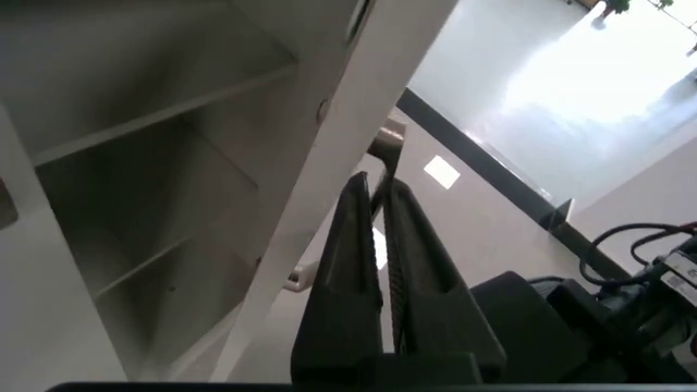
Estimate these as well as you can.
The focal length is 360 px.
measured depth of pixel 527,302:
281 mm
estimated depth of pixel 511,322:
270 mm
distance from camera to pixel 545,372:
246 mm
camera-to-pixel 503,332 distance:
263 mm
